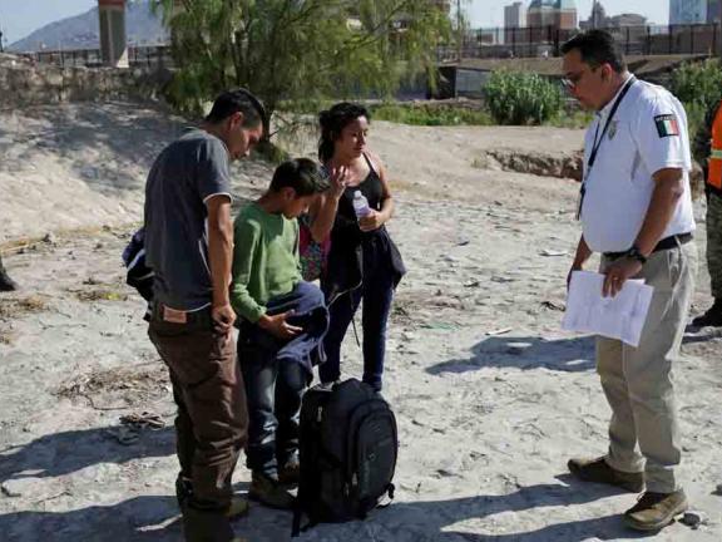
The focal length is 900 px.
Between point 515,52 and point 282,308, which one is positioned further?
point 515,52

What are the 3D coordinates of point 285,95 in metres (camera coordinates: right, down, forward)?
(-1.19, -2.75, 14.18)

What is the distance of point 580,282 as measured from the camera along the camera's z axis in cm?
357

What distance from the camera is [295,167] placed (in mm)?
3666

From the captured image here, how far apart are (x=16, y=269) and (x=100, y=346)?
8.73 ft

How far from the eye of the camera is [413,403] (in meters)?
5.06

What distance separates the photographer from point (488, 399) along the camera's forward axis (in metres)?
5.11

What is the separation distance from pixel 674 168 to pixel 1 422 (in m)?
3.61

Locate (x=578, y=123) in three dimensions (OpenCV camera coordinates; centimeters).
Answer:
(553, -374, 2293)

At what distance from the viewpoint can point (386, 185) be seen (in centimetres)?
453

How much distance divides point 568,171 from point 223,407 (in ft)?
48.1

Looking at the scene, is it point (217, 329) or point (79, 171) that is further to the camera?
point (79, 171)

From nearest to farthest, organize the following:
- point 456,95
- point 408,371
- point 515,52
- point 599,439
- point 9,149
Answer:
point 599,439, point 408,371, point 9,149, point 456,95, point 515,52

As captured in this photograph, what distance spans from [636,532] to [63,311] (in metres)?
4.72

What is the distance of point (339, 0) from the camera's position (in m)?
13.9

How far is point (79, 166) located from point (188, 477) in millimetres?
8792

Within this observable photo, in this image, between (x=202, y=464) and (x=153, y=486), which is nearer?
(x=202, y=464)

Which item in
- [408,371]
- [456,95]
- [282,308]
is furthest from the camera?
[456,95]

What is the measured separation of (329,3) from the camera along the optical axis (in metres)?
13.7

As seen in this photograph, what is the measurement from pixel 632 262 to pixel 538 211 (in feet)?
30.5

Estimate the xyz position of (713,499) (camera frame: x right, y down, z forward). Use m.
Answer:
(1.51, 0.98, 3.86)

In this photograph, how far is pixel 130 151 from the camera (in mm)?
12386

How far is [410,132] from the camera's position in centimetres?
1795
